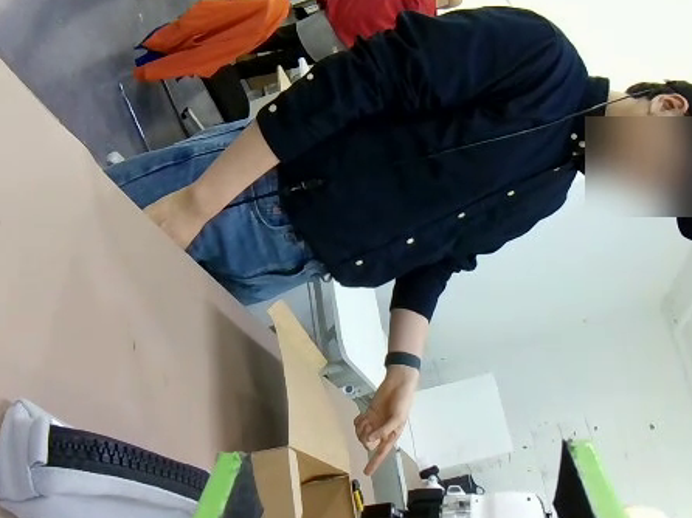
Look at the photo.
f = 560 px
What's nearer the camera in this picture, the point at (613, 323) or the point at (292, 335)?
point at (292, 335)
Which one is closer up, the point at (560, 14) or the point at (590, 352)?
point at (560, 14)
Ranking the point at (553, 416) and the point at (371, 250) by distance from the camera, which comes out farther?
point at (553, 416)
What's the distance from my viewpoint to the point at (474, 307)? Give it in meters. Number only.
3.14
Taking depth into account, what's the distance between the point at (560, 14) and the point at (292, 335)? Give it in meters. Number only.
2.79
